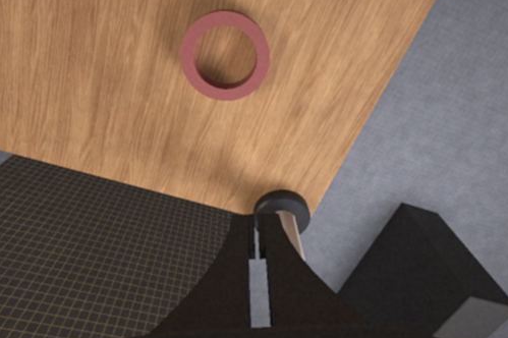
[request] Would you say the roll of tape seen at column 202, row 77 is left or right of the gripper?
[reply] Left.
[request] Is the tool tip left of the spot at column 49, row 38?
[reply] No.
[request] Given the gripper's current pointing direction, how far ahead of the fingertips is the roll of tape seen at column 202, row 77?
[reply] 11.3 inches.
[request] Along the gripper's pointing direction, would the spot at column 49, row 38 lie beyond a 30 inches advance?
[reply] No.
